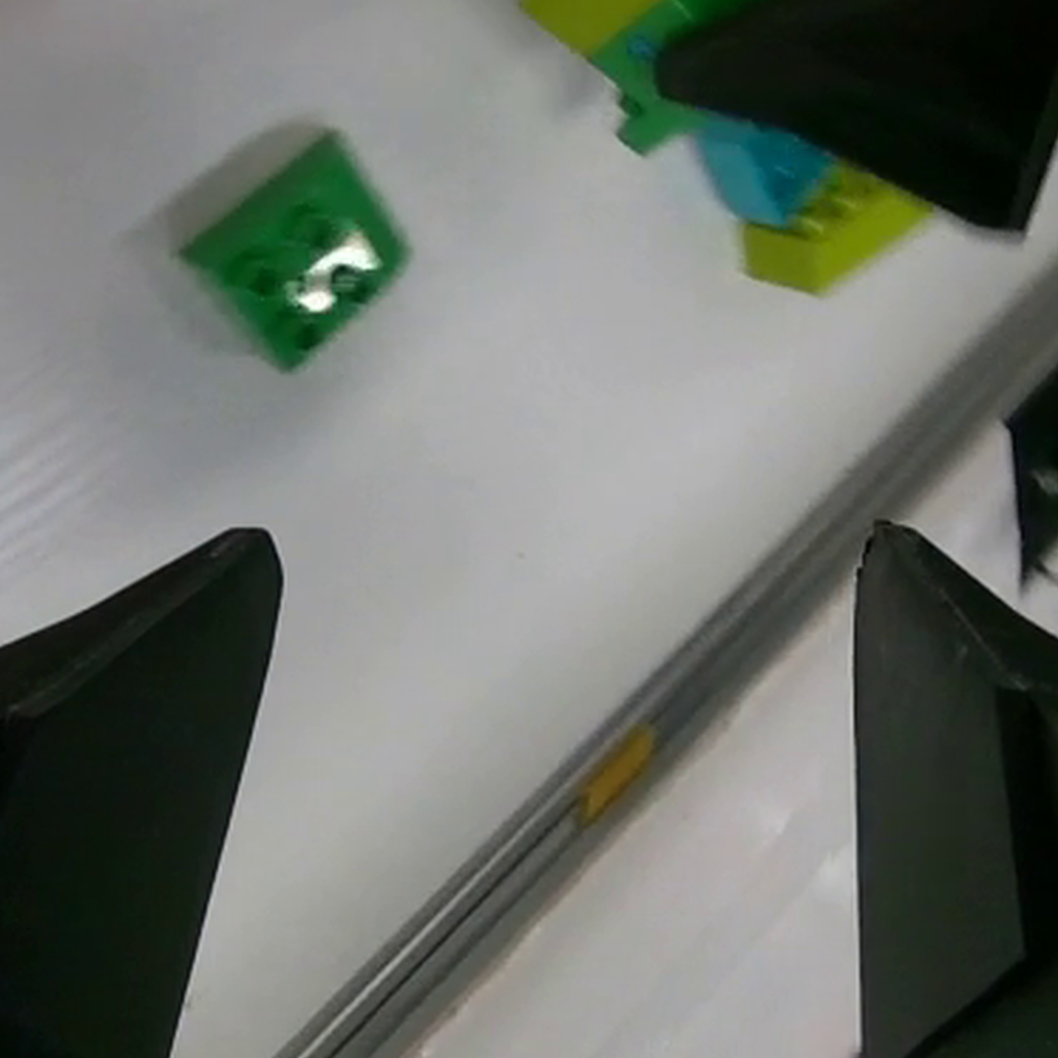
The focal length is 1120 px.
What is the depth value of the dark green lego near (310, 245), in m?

0.241m

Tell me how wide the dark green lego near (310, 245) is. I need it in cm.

4.2cm

